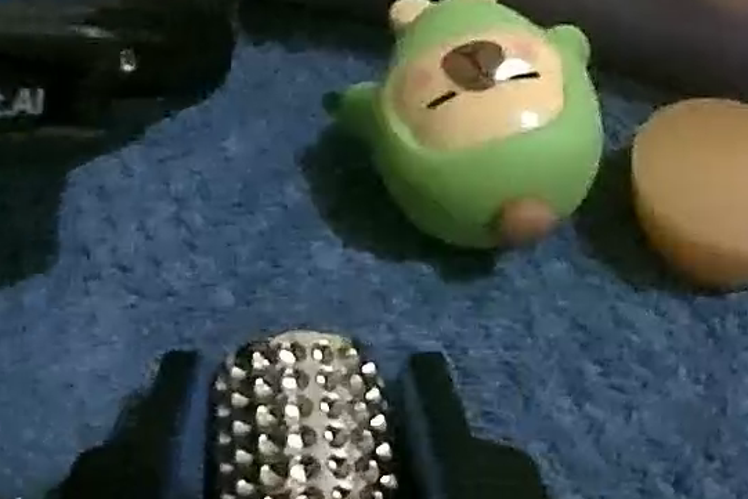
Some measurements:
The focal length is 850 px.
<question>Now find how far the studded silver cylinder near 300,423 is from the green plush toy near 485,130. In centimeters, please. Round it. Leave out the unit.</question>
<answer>5</answer>
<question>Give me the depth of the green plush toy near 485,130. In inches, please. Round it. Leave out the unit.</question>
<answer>5</answer>
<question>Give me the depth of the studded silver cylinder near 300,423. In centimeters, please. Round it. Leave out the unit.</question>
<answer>11</answer>
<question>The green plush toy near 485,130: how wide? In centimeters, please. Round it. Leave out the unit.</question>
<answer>4</answer>
